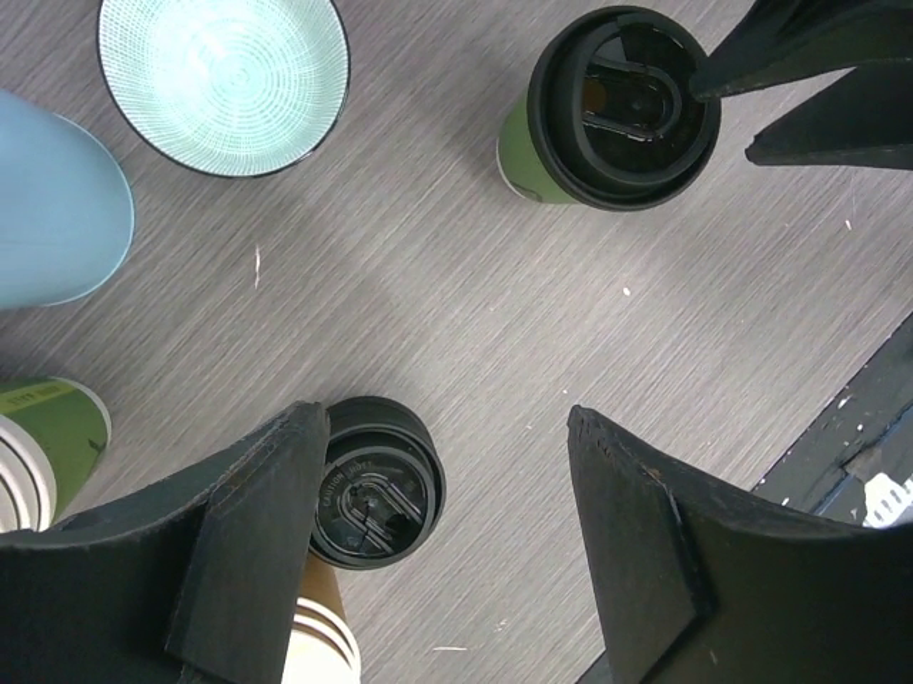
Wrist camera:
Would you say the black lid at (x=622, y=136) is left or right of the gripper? right
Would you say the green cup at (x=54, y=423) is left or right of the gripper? left
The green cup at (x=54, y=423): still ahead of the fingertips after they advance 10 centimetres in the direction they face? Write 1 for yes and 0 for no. 0
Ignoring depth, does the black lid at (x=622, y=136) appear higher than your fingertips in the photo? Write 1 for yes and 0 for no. 1
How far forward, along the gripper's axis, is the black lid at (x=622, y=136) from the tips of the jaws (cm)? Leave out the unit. 14.2
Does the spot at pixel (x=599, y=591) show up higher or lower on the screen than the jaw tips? lower
